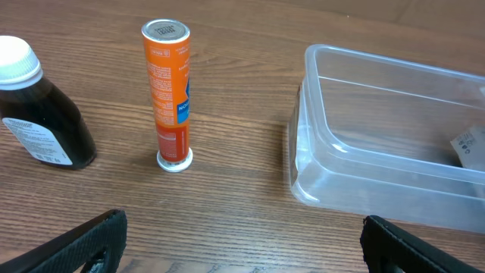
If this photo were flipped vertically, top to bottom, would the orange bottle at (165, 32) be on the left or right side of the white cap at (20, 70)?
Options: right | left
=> right
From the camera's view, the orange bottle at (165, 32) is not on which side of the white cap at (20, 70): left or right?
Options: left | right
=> left
